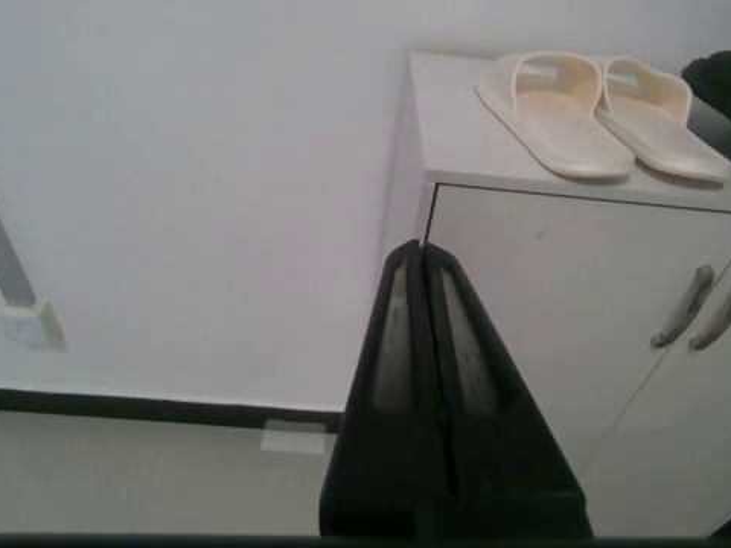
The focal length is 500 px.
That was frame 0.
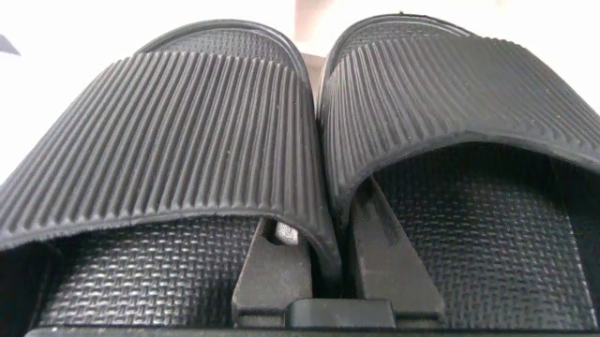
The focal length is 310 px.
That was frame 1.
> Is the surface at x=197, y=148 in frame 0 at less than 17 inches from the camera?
nope
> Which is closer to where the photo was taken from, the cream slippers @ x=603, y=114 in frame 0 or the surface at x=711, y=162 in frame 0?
Should be the surface at x=711, y=162 in frame 0.
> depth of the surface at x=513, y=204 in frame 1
The surface at x=513, y=204 in frame 1 sits about 3.9 inches away.
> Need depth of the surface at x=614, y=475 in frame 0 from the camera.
25.6 inches or so.
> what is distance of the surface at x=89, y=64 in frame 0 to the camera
Approximately 24.0 inches.
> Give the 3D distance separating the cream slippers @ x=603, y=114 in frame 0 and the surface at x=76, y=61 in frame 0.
Straight line: 23.9 inches.
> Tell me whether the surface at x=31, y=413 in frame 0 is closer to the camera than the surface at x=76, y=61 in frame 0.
nope
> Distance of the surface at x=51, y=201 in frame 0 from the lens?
28.6 inches from the camera.
